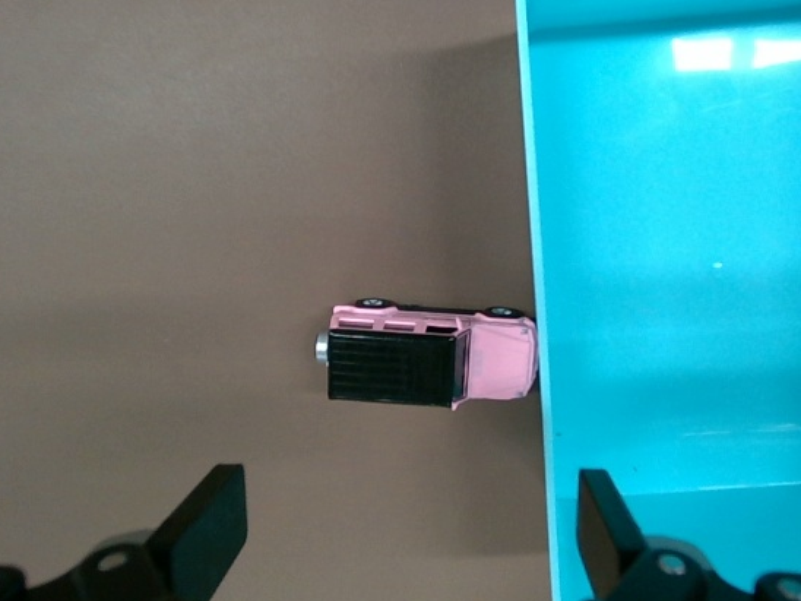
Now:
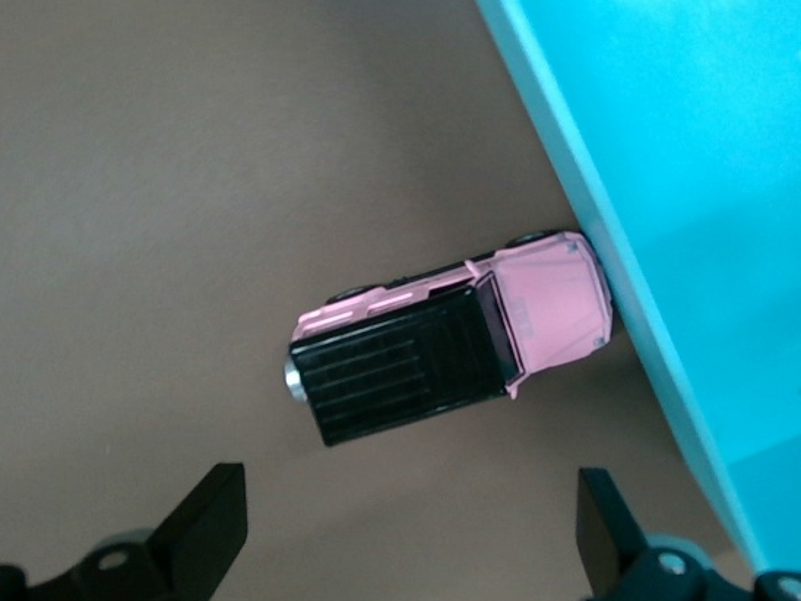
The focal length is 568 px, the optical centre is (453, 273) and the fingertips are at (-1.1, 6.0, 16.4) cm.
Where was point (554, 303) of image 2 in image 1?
[500, 361]
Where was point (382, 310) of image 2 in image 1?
[394, 328]
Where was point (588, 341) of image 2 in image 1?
[512, 391]
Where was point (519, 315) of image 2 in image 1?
[476, 361]
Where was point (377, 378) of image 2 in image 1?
[377, 369]
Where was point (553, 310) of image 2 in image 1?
[498, 365]
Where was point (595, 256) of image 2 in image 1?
[536, 341]
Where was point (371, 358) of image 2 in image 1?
[378, 356]
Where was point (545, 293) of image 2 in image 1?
[497, 353]
